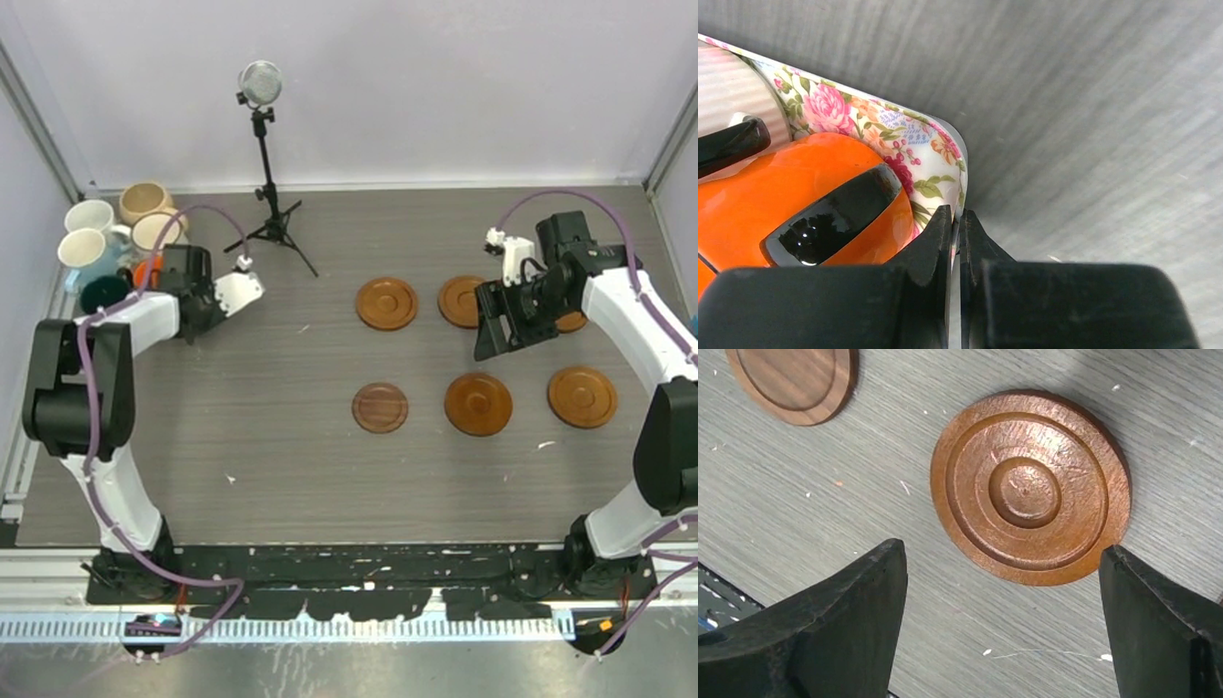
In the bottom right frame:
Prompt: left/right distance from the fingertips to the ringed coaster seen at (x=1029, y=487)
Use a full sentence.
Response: Lining my fingers up with the ringed coaster seen at (x=1029, y=487) takes a sideways move of 1.3 cm to the right.

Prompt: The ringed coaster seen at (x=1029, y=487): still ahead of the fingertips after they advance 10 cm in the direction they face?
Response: No.

